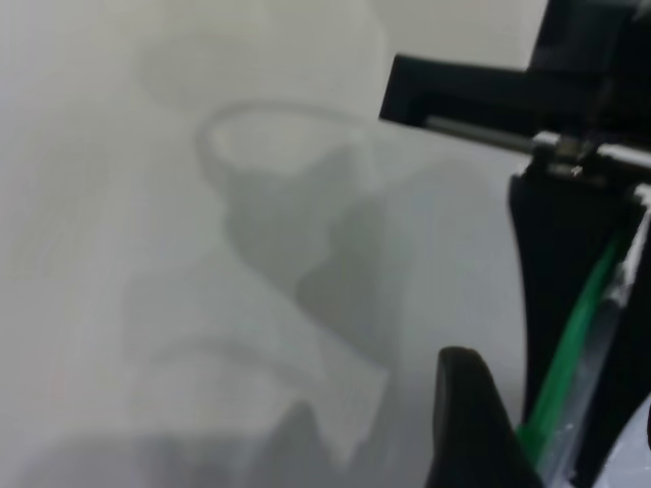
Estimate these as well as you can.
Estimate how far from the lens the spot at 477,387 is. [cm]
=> 10.6
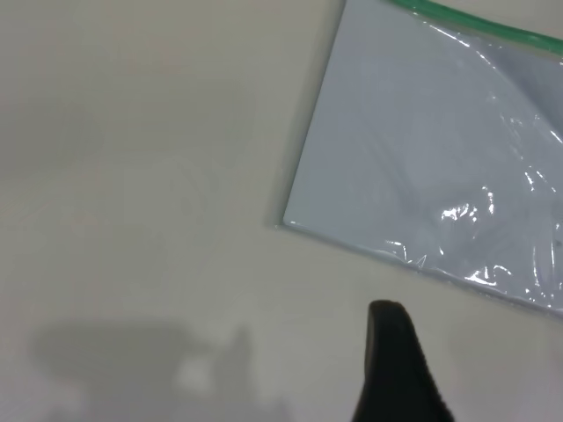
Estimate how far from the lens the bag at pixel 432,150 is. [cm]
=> 43.8
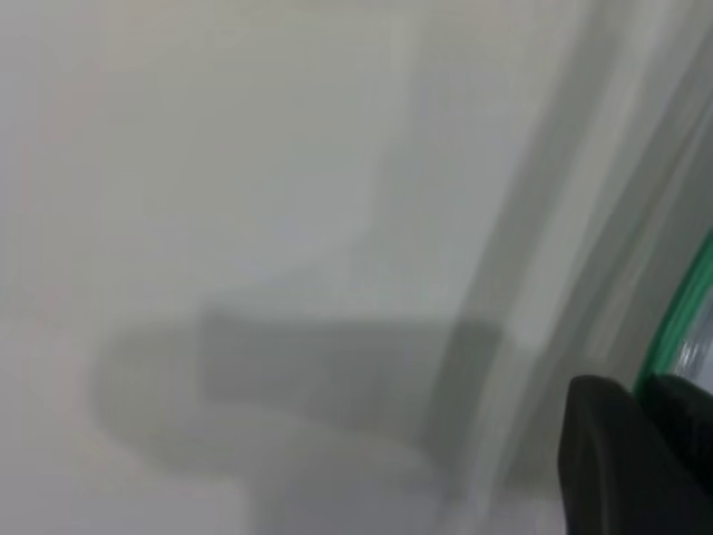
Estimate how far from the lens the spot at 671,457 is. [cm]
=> 9.3
